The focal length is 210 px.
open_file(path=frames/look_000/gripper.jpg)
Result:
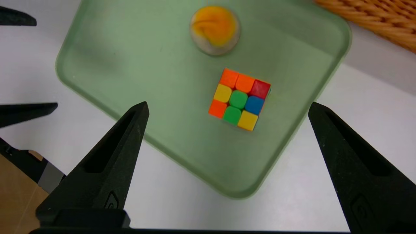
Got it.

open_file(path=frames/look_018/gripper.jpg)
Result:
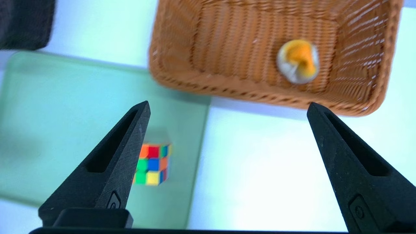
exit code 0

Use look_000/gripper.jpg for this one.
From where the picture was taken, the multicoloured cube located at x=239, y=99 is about 23.5 cm away.
